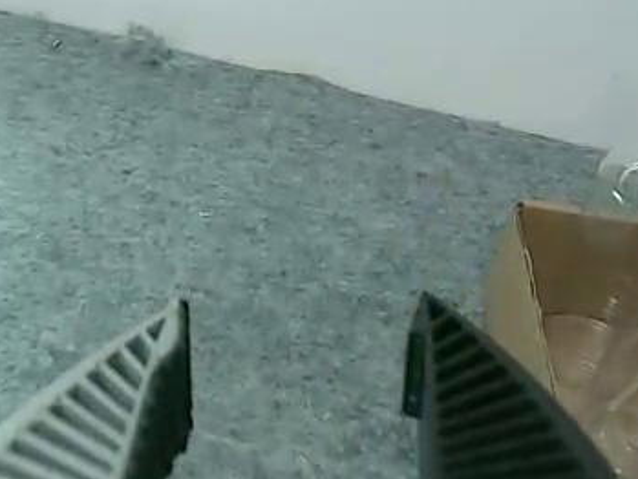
[request] Say the depth of the surface at (101, 308). I need it in m.
[reply] 0.320 meters
[request] Quick one: depth of the box near (523, 278) (m)?
[reply] 0.298 meters
[request] Let me know the depth of the surface at (393, 269). I need it in m.
[reply] 0.365 meters
[request] Is the distance from the camera to the surface at (141, 105) smaller than the distance from the camera to the surface at (163, 192)? (yes/no)
[reply] no
